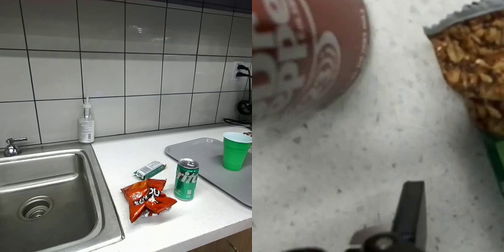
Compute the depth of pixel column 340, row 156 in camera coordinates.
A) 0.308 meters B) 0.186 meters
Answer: B)
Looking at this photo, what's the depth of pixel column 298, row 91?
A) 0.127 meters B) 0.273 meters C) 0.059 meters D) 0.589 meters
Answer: A)
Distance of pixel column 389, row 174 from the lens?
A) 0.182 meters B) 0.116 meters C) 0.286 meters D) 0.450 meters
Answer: A)
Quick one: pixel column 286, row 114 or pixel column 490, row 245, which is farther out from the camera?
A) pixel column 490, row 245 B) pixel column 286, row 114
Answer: A)
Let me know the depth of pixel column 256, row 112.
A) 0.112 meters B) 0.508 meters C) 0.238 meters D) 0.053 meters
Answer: A)
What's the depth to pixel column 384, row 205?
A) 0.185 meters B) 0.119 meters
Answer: A)
